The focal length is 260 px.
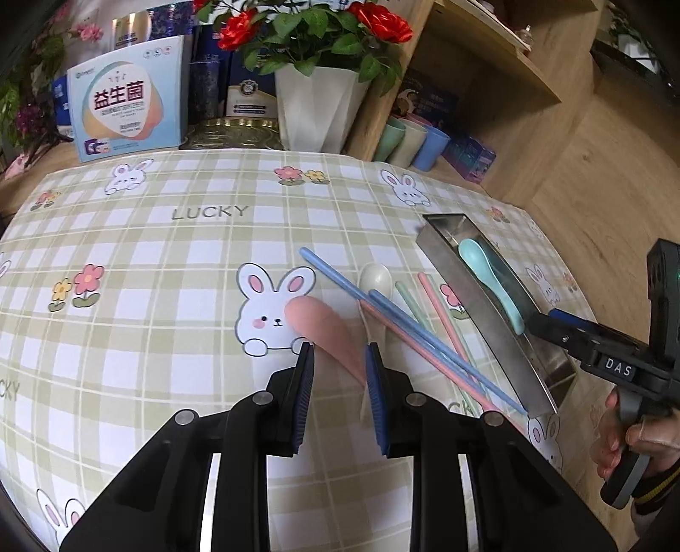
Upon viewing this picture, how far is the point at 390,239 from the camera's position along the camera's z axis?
0.32 meters

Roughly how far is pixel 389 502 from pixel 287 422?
0.488 ft

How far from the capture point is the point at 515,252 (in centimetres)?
41.7

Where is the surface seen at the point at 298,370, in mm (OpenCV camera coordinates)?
(-16, 35, 99)

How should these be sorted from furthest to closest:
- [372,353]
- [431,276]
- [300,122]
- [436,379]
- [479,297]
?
[300,122]
[431,276]
[479,297]
[436,379]
[372,353]

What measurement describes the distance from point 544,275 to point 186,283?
0.59 m

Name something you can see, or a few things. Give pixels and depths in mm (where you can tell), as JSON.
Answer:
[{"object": "pink spoon", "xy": [322, 327], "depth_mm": 212}, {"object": "cream spoon", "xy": [376, 278], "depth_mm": 253}, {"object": "blue box", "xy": [127, 106]}]

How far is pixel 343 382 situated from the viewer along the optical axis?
0.20 meters

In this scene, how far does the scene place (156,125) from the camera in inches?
13.48

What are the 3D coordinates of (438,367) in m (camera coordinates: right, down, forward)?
(0.094, 0.079, 0.222)

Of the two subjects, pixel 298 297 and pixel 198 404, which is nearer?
pixel 198 404

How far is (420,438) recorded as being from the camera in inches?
2.42

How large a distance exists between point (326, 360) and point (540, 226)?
28.82 inches

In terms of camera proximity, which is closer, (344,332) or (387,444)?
(387,444)

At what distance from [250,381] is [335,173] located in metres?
0.33

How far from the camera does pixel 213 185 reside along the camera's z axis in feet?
0.99

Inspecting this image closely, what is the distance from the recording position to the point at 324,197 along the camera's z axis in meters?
0.34

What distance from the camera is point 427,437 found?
0.198 feet
